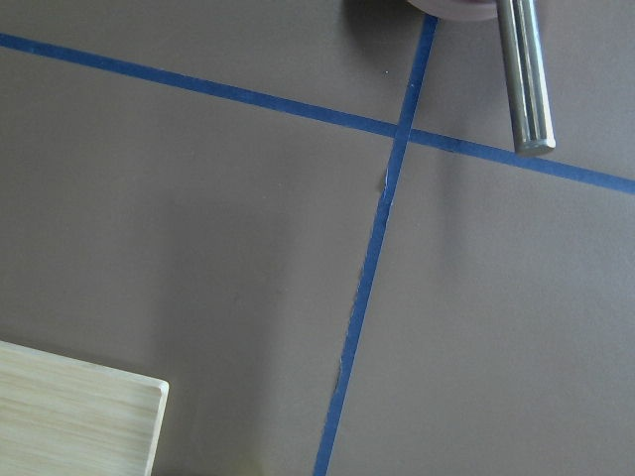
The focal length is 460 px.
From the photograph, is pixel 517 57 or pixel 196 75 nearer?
pixel 517 57

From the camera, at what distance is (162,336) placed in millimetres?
354

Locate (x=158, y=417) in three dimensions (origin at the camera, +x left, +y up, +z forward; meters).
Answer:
(0.121, -0.137, 0.345)

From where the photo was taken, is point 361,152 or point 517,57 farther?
point 361,152

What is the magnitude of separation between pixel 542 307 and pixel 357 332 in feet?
0.466

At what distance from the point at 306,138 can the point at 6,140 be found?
232 mm

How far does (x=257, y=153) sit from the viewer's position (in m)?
0.351

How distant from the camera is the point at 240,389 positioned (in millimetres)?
354

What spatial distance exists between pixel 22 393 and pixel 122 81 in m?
0.247

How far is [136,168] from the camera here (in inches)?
13.88

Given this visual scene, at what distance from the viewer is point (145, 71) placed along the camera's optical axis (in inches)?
13.82

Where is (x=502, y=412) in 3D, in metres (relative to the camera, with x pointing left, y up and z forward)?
(-0.141, -0.135, 0.352)

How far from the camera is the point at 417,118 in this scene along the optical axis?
34.9cm

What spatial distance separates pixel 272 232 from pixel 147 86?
0.147 metres

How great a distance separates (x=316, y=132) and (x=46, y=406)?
0.289m

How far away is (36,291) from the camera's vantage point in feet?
1.165

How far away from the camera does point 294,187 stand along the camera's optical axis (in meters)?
0.351

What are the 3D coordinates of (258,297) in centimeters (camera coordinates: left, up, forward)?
(4.6, -4.7, 35.3)

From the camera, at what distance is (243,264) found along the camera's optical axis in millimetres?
353

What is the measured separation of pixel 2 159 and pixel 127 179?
0.099 m
